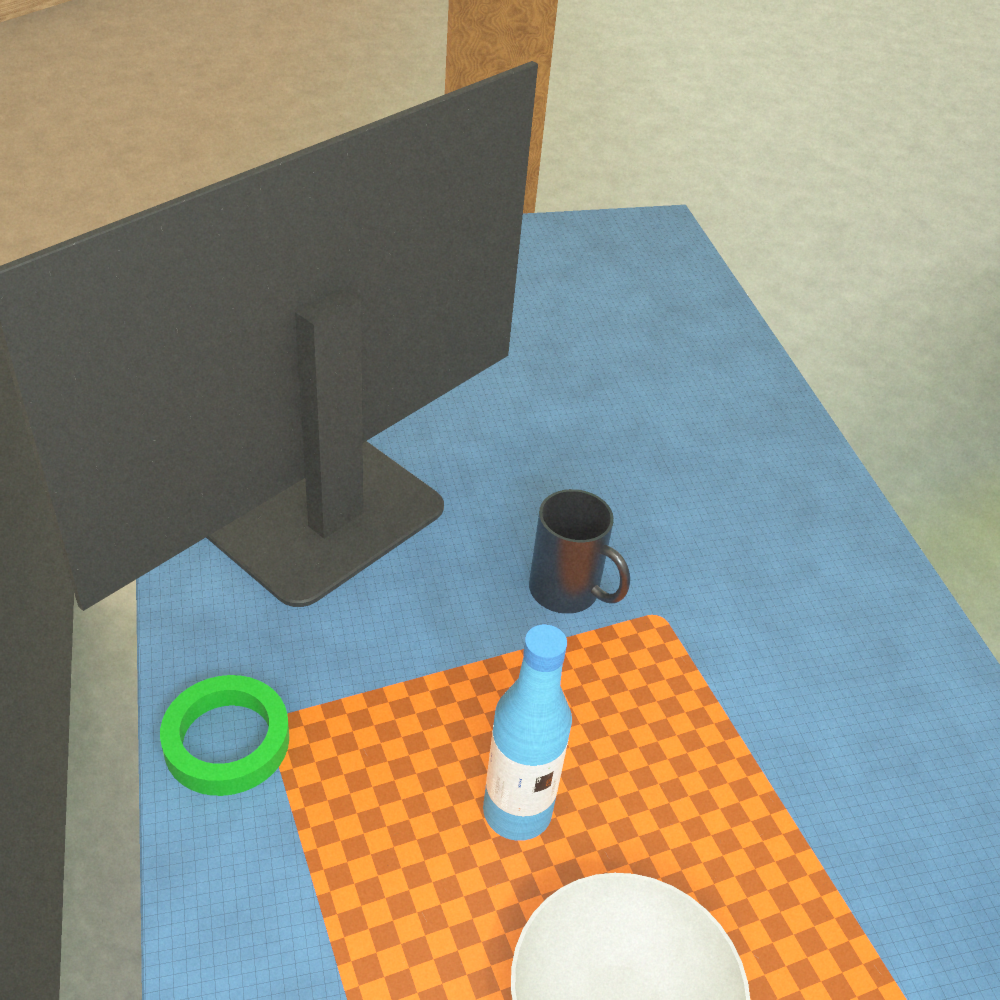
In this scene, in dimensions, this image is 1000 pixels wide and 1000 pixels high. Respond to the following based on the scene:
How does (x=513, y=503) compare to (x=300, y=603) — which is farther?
(x=513, y=503)

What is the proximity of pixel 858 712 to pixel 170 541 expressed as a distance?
665mm

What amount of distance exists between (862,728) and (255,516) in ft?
2.107

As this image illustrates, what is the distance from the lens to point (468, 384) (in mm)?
1372

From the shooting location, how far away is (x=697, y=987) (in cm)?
84.3

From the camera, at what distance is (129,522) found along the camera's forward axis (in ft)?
3.159

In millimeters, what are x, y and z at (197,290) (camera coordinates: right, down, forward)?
(-240, -166, 882)

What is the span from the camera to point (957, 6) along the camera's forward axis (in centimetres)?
435.8

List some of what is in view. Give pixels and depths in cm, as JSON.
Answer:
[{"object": "mug", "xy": [570, 561], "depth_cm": 106.7}]

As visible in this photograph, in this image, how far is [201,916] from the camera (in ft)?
2.856

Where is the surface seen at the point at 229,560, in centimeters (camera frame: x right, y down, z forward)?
(-27.6, 6.2, 113.7)

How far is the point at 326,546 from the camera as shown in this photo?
45.17 inches

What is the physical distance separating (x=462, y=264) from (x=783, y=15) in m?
3.570

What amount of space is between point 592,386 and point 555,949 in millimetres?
727

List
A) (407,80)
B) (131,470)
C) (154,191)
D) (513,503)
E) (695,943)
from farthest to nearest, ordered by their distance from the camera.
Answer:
1. (407,80)
2. (154,191)
3. (513,503)
4. (131,470)
5. (695,943)

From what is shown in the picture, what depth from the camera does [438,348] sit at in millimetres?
1177

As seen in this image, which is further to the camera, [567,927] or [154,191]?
[154,191]

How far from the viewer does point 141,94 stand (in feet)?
10.791
